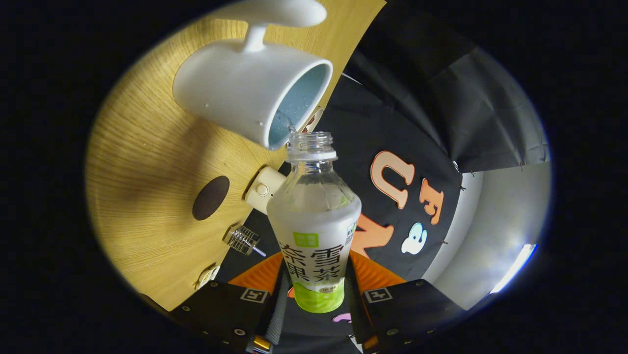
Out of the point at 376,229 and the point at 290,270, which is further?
the point at 376,229

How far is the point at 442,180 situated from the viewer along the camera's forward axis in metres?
0.967

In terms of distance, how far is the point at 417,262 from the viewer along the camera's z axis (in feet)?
2.699

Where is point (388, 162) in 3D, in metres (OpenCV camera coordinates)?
(0.381, -0.130, 0.815)

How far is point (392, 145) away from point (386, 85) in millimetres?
424

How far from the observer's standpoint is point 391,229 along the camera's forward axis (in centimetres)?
75.3

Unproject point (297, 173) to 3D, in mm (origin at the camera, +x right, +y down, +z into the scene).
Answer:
(-13, -7, 95)

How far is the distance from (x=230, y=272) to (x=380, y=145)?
41.44 inches

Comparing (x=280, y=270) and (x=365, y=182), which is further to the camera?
(x=365, y=182)

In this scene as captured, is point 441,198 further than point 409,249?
Yes

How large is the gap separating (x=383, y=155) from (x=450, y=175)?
31.11 inches

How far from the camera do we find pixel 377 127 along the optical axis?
829 mm

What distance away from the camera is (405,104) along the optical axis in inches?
30.78

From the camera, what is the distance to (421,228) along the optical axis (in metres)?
0.844

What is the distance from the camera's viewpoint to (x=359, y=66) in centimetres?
65.2

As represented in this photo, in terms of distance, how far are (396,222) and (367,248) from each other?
0.231 m

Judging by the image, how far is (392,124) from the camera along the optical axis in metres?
0.864

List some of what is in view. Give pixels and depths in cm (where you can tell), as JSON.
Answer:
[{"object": "clear plastic bottle", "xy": [314, 216]}, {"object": "wooden table", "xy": [142, 162]}, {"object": "white cup", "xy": [245, 91]}, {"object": "button", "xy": [263, 189], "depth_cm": 38.6}, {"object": "dark brown oval coaster", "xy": [210, 197]}]
